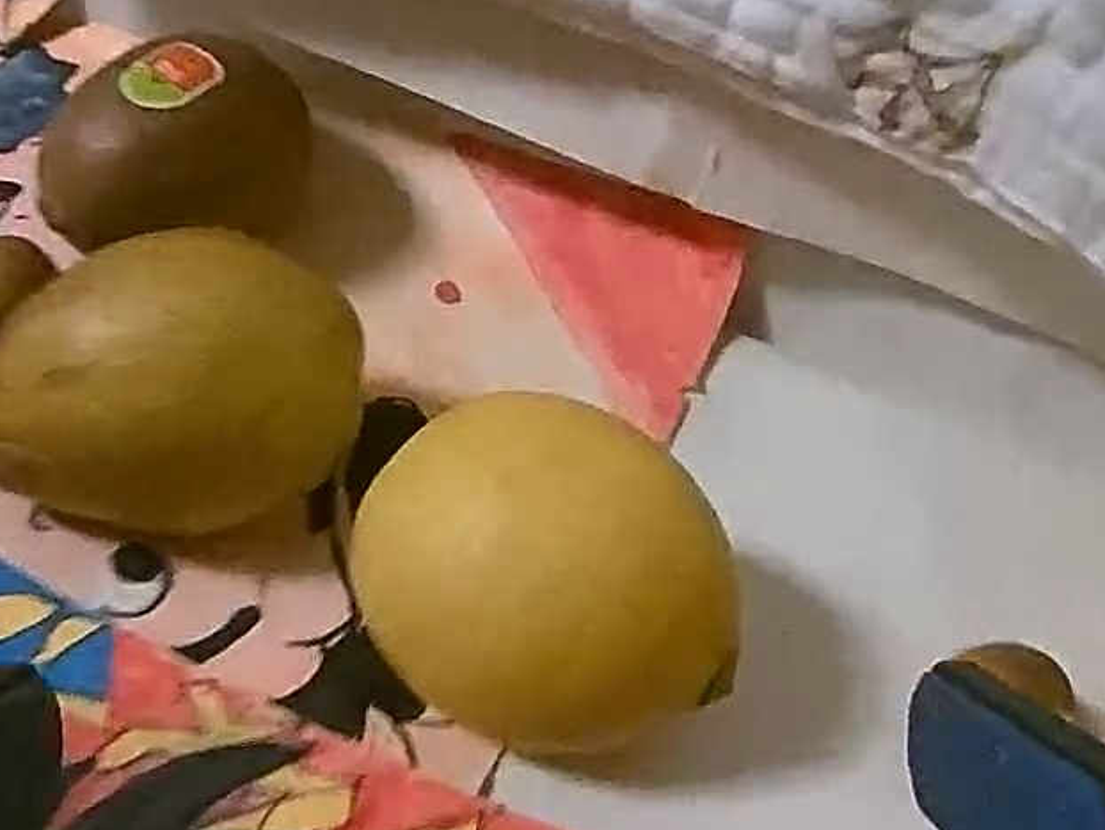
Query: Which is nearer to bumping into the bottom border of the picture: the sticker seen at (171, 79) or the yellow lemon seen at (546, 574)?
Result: The yellow lemon
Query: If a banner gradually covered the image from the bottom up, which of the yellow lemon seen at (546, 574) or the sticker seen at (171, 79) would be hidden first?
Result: The yellow lemon
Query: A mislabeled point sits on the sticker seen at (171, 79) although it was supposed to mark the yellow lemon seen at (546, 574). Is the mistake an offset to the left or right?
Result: Left
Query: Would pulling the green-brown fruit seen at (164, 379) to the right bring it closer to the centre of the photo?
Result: Yes
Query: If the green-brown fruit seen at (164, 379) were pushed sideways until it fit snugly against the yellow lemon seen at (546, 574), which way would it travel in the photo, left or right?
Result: Right
